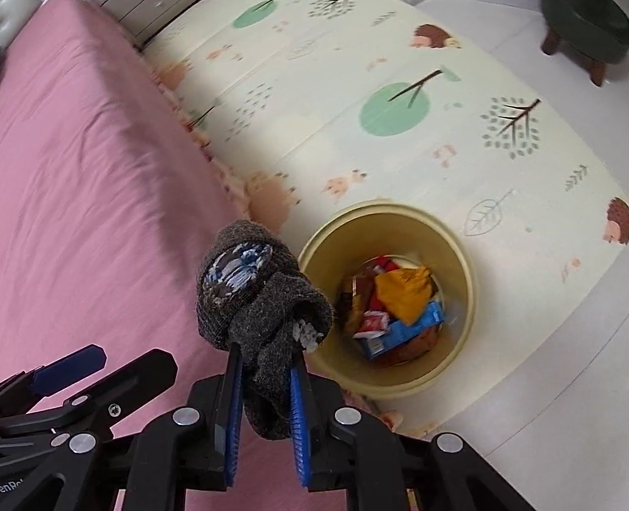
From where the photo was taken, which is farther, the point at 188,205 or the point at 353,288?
the point at 353,288

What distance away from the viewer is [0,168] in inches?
19.18

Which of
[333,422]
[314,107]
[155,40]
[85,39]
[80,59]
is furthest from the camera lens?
[155,40]

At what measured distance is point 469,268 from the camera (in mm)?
446

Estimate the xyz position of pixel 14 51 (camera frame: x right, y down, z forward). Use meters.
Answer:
(-1.205, -0.905, 0.783)

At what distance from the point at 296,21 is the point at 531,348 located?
47.65 inches

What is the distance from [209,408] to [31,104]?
0.841 metres

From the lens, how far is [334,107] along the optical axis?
0.864 metres

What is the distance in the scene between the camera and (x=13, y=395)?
0.384ft

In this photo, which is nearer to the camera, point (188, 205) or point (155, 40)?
point (188, 205)

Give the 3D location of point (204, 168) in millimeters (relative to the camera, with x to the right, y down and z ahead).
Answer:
(-193, -158, 568)

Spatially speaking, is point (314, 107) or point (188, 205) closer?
point (188, 205)

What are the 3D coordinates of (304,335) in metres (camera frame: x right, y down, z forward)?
(-0.003, 0.029, 0.119)

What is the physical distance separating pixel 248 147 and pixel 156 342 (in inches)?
29.05

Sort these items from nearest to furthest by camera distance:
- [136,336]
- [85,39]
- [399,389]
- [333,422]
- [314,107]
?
1. [333,422]
2. [136,336]
3. [399,389]
4. [85,39]
5. [314,107]

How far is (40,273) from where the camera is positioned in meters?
0.342

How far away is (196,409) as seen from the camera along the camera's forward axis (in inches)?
2.93

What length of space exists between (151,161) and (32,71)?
72.5 cm

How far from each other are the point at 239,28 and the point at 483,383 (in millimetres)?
1379

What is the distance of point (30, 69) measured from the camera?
0.602 meters

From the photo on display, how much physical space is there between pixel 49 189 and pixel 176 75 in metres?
0.919

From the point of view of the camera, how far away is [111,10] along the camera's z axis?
96.6cm

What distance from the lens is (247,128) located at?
0.920m
